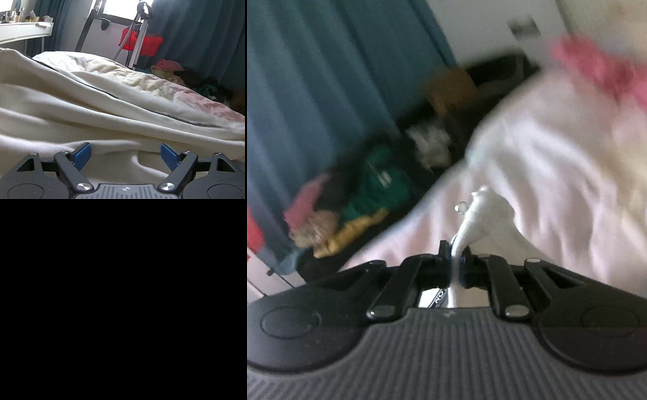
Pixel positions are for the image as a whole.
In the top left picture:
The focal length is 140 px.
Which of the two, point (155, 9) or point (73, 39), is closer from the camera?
point (155, 9)

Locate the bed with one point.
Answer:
[144, 80]

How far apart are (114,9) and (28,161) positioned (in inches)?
75.10

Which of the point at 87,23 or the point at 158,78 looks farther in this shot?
the point at 87,23

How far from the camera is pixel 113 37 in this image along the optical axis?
1578mm

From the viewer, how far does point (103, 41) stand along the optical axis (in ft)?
5.257

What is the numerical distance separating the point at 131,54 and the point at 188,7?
3.073ft

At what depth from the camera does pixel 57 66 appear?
36.6 cm

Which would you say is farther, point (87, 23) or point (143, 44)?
point (143, 44)

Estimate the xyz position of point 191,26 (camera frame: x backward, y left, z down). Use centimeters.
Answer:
(-133.6, -76.3, -83.8)

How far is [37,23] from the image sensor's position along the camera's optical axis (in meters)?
1.096

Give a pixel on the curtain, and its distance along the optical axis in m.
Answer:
(211, 24), 1.285 m

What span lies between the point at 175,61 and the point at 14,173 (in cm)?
166.9

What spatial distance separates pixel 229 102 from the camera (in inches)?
54.83

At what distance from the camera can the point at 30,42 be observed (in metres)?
1.463

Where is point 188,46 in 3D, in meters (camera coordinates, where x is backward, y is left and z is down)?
(-1.430, -0.736, -0.611)

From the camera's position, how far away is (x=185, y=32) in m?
1.375

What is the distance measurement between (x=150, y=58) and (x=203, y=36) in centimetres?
71.4

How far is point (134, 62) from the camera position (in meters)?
1.112
